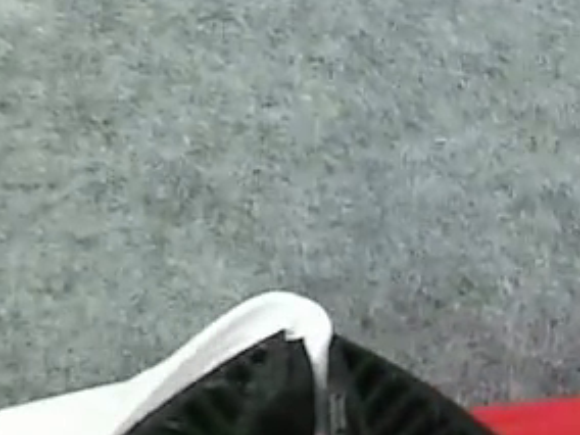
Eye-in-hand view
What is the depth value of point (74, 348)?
It's about 17.8 centimeters away.

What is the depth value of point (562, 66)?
It's about 22.3 centimeters away.

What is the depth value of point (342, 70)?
It's about 21.3 centimeters away.

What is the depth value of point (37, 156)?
It's about 19.3 centimeters away.

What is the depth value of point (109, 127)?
It's about 19.8 centimeters away.

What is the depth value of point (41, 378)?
It's about 17.5 centimeters away.

